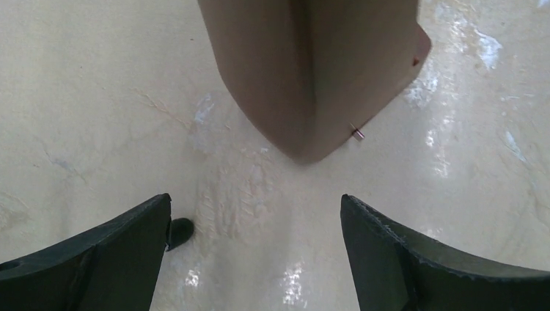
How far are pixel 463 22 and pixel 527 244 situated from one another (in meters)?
0.161

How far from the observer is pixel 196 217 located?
0.249 meters

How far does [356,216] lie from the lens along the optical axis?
0.411ft

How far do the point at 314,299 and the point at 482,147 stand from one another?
0.536 feet

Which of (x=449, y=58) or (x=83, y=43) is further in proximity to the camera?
(x=83, y=43)

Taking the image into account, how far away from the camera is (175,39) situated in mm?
253

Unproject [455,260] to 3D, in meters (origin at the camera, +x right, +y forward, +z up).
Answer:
(0.044, 0.077, -0.026)

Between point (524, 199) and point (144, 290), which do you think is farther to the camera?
point (524, 199)

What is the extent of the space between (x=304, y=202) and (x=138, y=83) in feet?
0.542

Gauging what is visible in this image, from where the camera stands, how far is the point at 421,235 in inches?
3.87

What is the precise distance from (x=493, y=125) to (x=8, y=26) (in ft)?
1.332

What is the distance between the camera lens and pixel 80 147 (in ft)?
0.865

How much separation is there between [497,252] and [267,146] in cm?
17.8

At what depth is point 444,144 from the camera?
224 mm

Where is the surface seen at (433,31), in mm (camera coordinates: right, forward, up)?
(115, 226, 89)

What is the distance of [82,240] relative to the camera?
0.092 m

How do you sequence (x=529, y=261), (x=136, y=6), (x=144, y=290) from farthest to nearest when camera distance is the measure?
(x=136, y=6), (x=529, y=261), (x=144, y=290)

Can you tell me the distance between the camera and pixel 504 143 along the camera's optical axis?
0.717 ft

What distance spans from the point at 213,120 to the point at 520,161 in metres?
0.223

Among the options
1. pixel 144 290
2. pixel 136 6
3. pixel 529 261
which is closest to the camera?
pixel 144 290

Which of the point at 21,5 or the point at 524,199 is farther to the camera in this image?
the point at 21,5

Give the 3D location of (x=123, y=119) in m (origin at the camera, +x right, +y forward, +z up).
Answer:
(-0.126, 0.258, 0.030)

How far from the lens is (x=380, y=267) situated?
99 mm
